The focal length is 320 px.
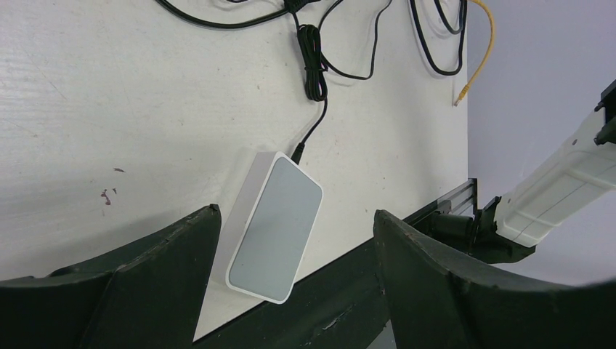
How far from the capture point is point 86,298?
62 millimetres

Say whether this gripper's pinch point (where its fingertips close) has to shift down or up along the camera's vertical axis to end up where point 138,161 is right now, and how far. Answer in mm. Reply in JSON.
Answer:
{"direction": "up", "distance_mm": 27}

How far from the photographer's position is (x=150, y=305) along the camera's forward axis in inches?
3.42

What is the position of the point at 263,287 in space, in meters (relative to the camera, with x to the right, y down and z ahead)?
(-0.031, 0.080, 0.230)

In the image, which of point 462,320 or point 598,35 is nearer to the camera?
point 462,320

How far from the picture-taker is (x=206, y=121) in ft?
0.70

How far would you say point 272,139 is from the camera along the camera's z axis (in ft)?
0.85

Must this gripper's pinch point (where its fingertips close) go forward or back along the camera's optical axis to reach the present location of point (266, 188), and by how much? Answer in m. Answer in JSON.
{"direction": "forward", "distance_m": 0.079}

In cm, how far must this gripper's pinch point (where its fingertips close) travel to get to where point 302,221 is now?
11.1

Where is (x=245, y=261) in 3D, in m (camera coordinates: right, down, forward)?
(-0.042, 0.057, 0.216)

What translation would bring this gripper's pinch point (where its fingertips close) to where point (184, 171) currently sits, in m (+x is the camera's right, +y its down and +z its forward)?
(-0.074, -0.022, 0.054)

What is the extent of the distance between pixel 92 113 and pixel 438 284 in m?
0.18

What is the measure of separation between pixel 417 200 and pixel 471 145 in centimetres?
35.2

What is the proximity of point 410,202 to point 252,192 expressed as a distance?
1.063 feet

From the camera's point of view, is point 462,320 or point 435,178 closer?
point 462,320

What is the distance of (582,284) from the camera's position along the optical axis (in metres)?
0.67

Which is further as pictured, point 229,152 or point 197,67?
point 229,152

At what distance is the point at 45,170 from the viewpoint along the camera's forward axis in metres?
0.15

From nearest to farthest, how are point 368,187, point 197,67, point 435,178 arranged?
point 197,67
point 368,187
point 435,178

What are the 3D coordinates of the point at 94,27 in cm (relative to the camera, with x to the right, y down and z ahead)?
(-11.1, -7.9, 16.2)

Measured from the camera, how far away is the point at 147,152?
0.18 m

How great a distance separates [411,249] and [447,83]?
58.1 cm

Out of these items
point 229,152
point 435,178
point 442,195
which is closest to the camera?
point 229,152

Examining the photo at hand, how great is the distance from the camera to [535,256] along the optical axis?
2.324ft

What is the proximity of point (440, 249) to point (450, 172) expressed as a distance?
588mm

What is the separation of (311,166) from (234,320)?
148 millimetres

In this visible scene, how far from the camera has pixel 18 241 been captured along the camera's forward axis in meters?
0.14
